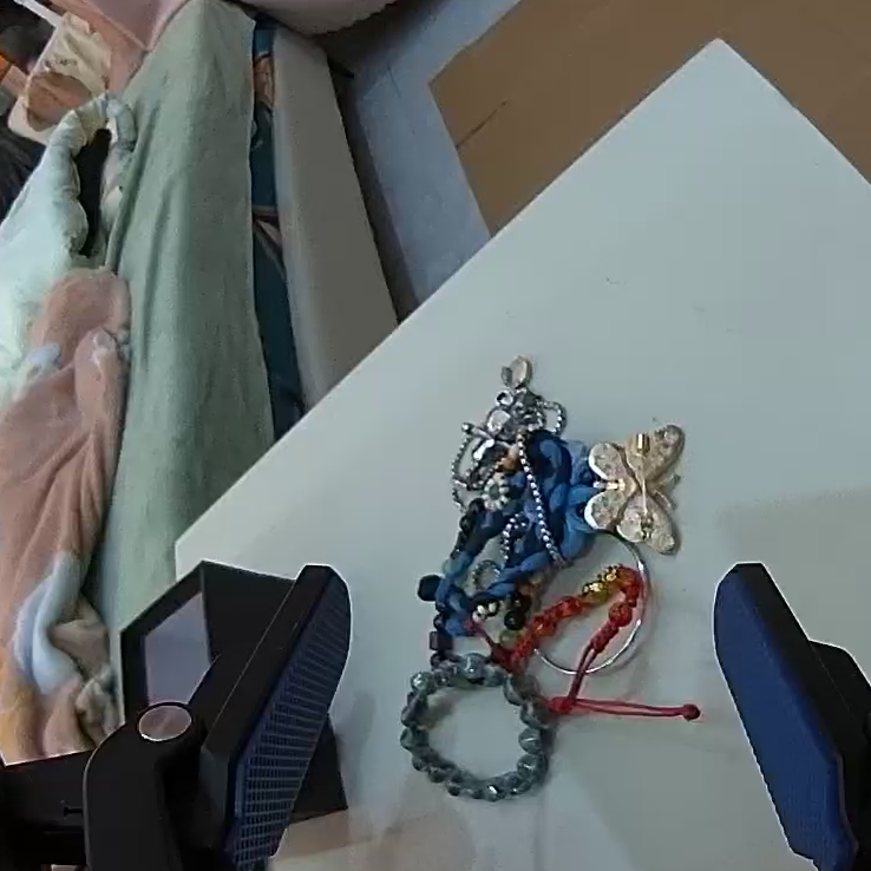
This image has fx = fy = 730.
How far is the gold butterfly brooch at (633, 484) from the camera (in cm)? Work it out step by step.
Actual size ≈ 3.4 cm
Endpoints: (630, 541), (636, 433)
Size in the image = √((636 − 630)² + (541 − 433)²) = 108 px
Depth = focal length × actual size ÷ size in the image = 730 × 3.4 ÷ 108 = 23.0 cm
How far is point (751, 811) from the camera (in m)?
0.175
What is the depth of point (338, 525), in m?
0.333
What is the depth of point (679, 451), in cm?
22.8
